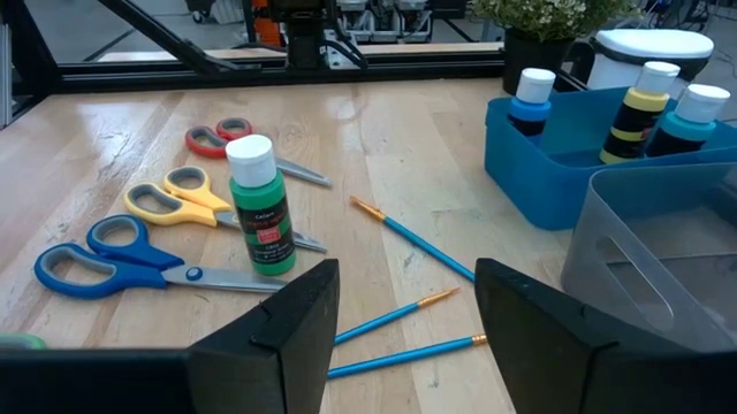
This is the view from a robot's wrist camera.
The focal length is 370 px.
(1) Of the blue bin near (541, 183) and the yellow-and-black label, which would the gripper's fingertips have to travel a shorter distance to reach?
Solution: blue bin
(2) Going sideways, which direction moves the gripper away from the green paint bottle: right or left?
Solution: right
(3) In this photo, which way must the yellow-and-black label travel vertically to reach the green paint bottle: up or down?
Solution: down
